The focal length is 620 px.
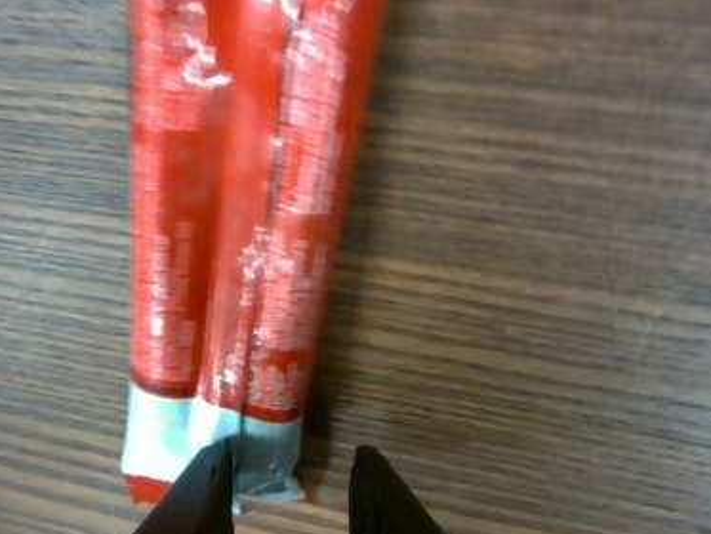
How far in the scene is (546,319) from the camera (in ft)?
0.29

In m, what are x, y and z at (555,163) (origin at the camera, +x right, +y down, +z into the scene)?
(0.024, -0.013, 0.079)

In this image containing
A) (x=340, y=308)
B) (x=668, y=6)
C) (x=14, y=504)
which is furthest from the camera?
(x=14, y=504)

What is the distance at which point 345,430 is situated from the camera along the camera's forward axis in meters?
0.10

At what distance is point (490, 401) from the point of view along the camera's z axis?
97 millimetres

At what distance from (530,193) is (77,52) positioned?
6.3 cm

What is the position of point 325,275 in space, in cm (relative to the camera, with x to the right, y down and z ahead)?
(-0.4, 0.1, 8.5)

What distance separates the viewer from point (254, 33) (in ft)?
0.23

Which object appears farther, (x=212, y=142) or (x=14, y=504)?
(x=14, y=504)

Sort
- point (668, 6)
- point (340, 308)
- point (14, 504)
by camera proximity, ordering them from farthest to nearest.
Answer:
point (14, 504) > point (340, 308) > point (668, 6)

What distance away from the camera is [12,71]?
82 millimetres

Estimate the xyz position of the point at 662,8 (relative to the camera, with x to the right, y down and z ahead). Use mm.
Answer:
(33, -28, 69)

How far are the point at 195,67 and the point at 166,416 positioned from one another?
0.177ft

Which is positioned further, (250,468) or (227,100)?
(250,468)

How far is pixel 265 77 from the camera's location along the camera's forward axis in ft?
0.23

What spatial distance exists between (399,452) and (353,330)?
25 millimetres

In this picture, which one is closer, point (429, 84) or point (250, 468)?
point (429, 84)

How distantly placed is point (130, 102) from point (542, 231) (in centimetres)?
5.8

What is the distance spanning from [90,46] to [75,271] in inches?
1.45

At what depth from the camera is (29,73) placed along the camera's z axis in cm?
8.2

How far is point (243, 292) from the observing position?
0.08m

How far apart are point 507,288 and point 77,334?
72 millimetres

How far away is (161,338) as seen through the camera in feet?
0.29
